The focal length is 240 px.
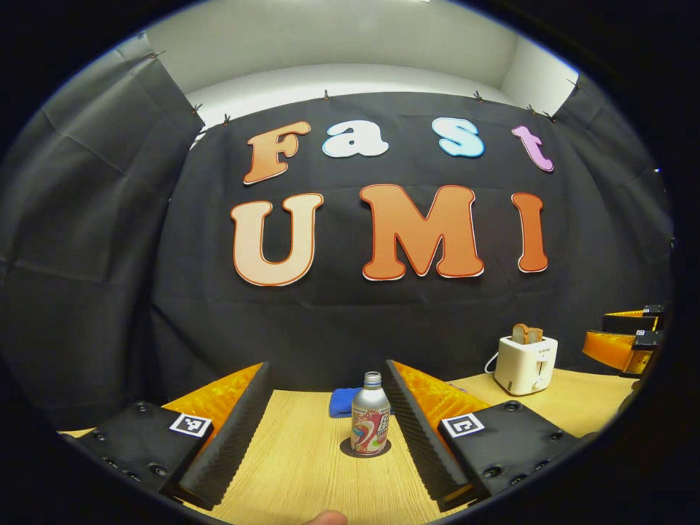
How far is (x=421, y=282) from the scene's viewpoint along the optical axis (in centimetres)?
59.4

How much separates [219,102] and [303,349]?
1.527m

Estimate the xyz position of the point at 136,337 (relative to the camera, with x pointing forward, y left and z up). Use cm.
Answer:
(49.6, 72.2, -29.6)

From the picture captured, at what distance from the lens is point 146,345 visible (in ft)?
1.742

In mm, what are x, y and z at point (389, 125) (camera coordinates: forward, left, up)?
(706, -163, 569)

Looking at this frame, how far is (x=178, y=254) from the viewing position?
0.660m

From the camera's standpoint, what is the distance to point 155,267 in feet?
2.136

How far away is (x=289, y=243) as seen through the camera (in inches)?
24.81

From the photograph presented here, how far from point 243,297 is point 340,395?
41.2cm

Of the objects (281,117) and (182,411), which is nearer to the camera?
(182,411)

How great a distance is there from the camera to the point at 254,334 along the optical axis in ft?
1.919

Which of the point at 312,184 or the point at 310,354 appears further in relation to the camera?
the point at 312,184

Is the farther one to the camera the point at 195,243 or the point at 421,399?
the point at 195,243

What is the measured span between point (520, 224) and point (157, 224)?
4.379 ft

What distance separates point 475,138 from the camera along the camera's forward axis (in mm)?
653

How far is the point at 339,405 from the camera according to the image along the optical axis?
45.9 cm

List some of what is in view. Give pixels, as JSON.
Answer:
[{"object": "worktop", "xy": [295, 467]}]

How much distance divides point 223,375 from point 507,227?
1.065 m
